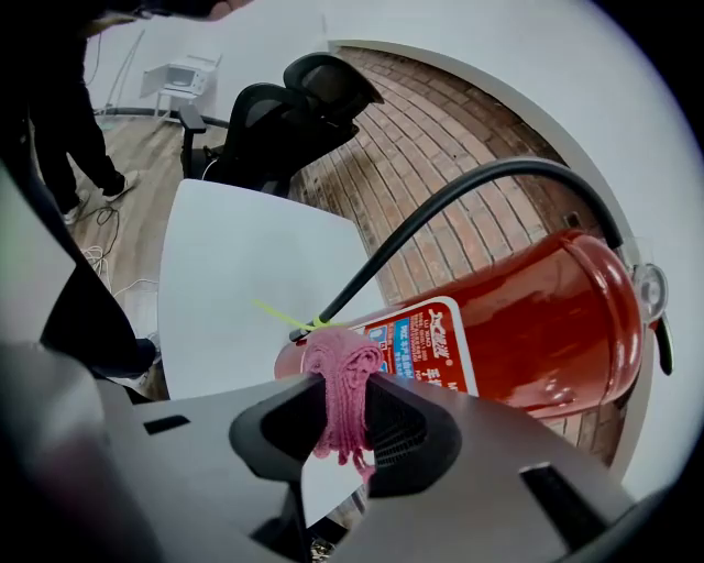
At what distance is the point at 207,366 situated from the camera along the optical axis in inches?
8.15

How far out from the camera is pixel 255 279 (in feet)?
1.039

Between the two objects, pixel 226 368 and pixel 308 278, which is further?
pixel 308 278

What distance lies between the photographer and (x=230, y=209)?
12.62 inches

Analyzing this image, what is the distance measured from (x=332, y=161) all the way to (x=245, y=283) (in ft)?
2.785

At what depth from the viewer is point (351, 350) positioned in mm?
99

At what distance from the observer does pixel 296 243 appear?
0.422 m

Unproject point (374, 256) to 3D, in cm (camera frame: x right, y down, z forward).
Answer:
(2.5, -3.1, 14.8)

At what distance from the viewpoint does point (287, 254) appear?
0.391 metres

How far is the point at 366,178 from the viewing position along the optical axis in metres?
0.631

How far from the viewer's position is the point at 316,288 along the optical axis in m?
0.414

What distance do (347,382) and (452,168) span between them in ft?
2.066

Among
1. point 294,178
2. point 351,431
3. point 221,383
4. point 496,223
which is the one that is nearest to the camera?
point 351,431

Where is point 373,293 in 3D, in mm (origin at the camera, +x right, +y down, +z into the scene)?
(92, 8, 573)

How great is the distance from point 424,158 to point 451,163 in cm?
10.1

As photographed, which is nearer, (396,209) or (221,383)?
(221,383)

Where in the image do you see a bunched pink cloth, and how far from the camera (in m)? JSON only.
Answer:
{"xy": [342, 375], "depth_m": 0.095}

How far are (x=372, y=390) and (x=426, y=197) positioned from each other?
583 millimetres
